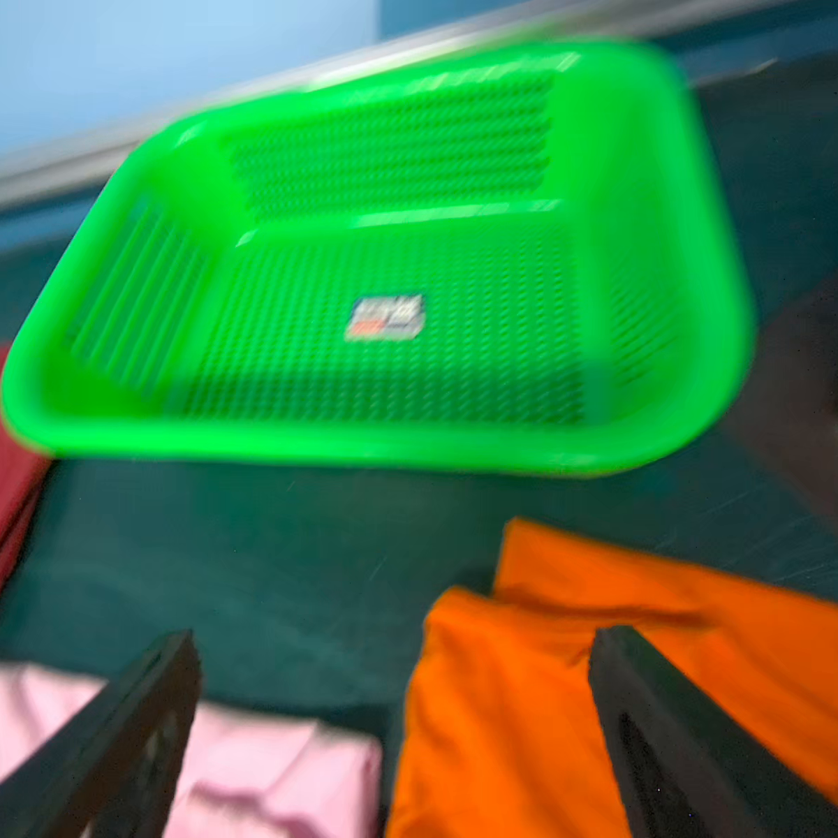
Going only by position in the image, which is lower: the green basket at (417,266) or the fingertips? The fingertips
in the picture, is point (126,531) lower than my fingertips No
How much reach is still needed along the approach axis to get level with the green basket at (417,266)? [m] 0.325 m
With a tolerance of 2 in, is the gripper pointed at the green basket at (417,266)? Yes
